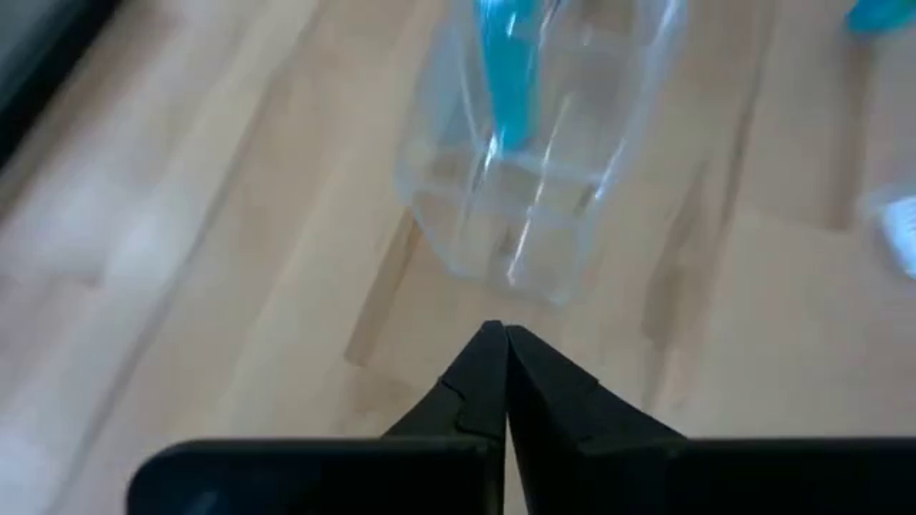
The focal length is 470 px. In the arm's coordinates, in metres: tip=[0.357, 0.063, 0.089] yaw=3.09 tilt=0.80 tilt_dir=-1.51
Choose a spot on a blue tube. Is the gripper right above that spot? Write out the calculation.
Blue tube: pixel (517, 66)
Spot straight below the gripper: (512, 407)
Error right in the image ≈ 0.008 m
Error up in the image ≈ 0.106 m
Image right, in the arm's axes = (cos(yaw), sin(yaw)) = (cos(3.09), sin(3.09)) = (-0.999, 0.052)
Image up, in the arm's axes = (-sin(yaw), cos(yaw)) = (-0.052, -0.999)
Move = error right * image right + error up * image up = 0.008 * (-0.999, 0.052) + 0.106 * (-0.052, -0.999) = (-0.014, -0.105) m
Target = tip + move = (0.357, 0.063) + (-0.014, -0.105) = (0.343, -0.042) m
Length of the move = sqrt((-0.014)^2 + (-0.105)^2) = 0.106 m
Lined up (within 0.02 m)? 0.106 >= 0.02, so no
